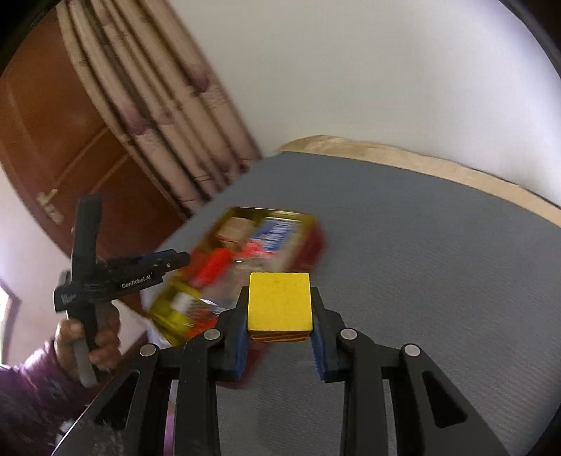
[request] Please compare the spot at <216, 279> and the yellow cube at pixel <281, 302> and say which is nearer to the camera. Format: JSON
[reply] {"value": "yellow cube at pixel <281, 302>"}
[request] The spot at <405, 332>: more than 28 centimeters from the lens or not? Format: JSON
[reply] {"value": false}
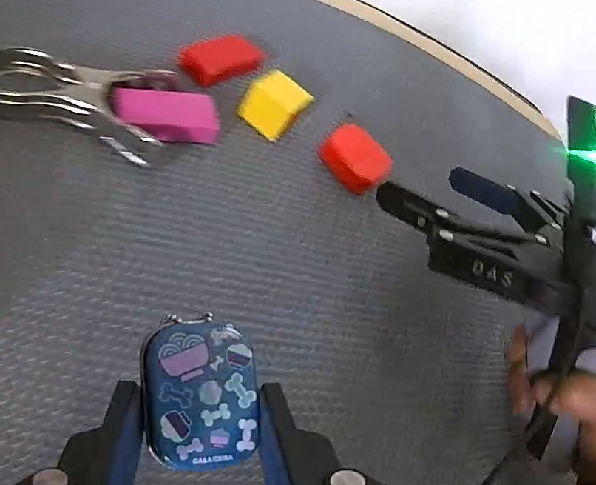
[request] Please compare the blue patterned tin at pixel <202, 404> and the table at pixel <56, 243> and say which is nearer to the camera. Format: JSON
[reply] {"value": "blue patterned tin"}
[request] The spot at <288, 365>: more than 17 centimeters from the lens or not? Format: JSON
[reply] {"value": true}
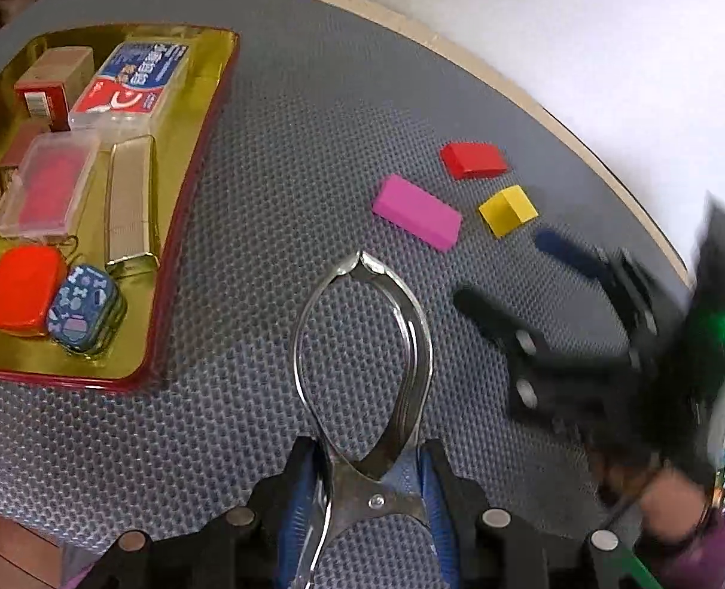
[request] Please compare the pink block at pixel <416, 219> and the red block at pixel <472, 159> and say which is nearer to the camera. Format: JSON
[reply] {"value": "pink block"}
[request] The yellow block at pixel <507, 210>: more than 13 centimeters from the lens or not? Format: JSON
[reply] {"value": true}
